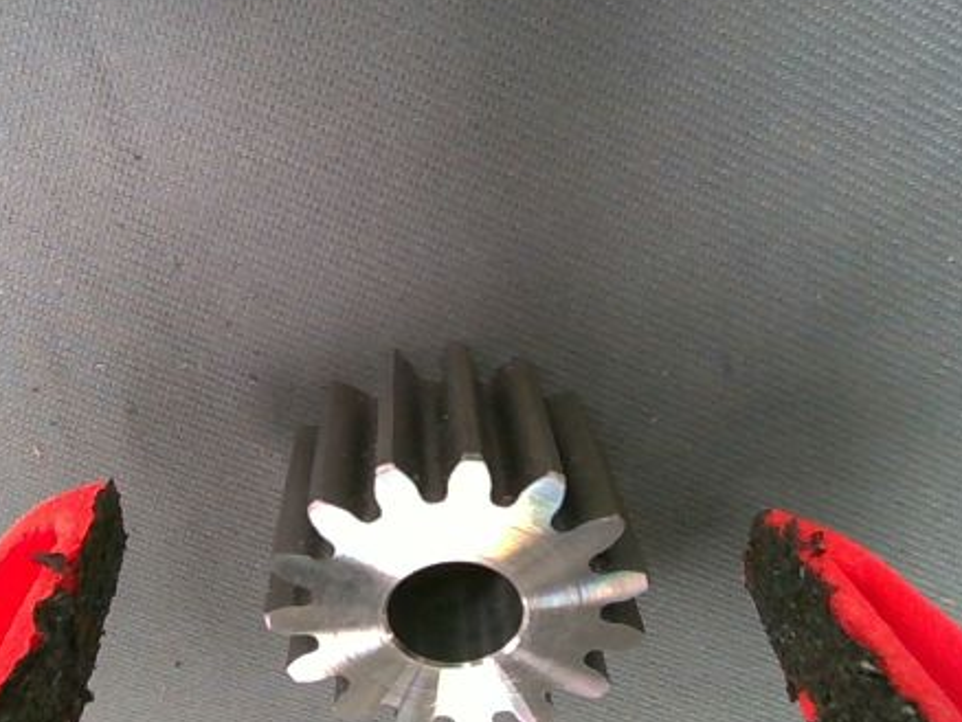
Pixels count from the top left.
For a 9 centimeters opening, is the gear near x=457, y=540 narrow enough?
Yes
